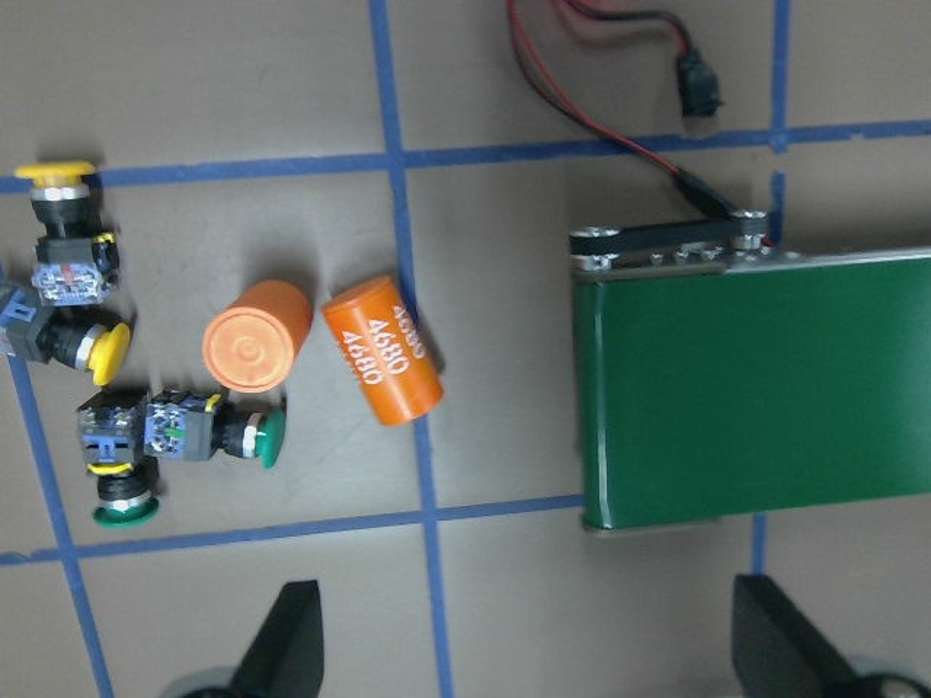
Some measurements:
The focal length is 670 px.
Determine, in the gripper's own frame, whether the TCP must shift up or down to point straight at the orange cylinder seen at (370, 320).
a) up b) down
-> a) up
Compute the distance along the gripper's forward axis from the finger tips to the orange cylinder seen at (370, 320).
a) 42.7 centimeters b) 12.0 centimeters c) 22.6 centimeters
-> c) 22.6 centimeters
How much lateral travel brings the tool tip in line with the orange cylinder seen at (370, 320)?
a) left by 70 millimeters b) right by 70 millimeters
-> a) left by 70 millimeters
